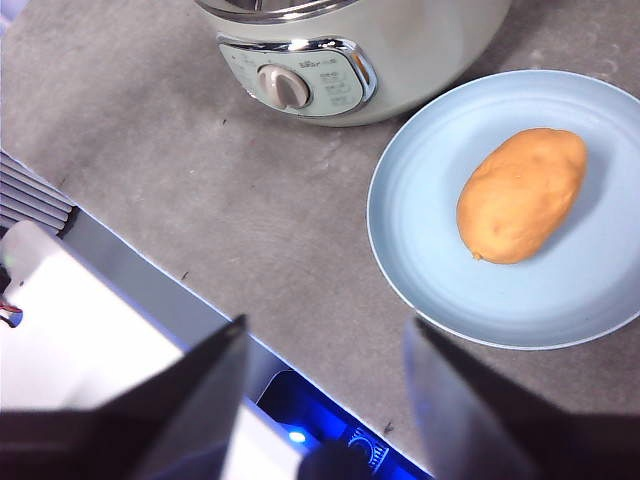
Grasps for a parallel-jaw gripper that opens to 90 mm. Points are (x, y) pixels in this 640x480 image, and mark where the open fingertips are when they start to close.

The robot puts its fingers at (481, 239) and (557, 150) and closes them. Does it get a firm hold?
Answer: No

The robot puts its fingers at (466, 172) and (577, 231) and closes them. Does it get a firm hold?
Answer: Yes

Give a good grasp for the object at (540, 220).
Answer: [[468, 166], [575, 239]]

